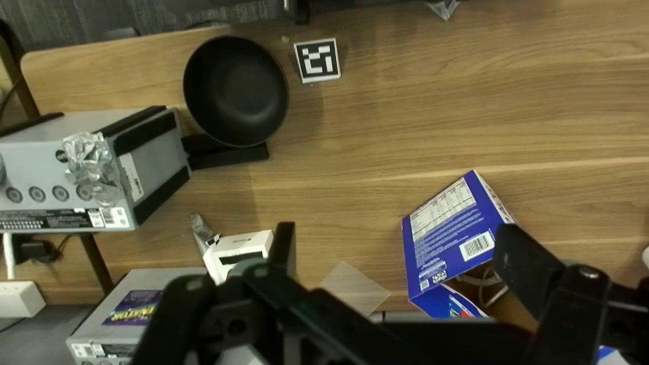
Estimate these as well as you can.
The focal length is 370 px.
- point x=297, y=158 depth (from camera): 0.694 metres
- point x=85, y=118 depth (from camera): 0.638 metres
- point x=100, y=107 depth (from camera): 0.703 metres
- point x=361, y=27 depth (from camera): 0.590 metres
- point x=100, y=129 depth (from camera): 0.532 metres
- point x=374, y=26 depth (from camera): 0.587 metres
